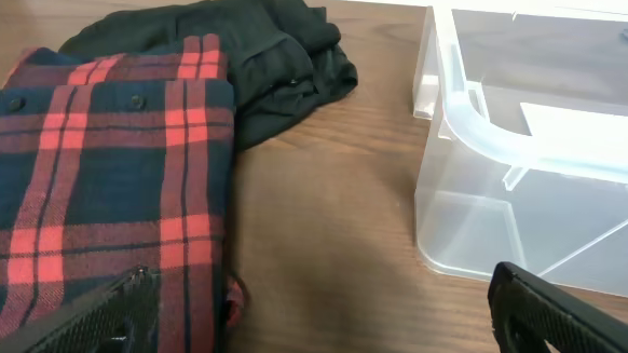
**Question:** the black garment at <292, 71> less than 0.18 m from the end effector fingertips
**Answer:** no

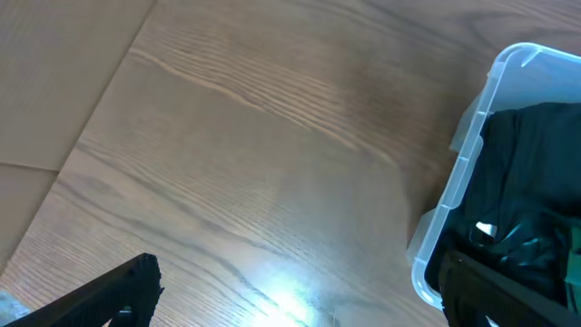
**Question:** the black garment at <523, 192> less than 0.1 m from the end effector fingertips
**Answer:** no

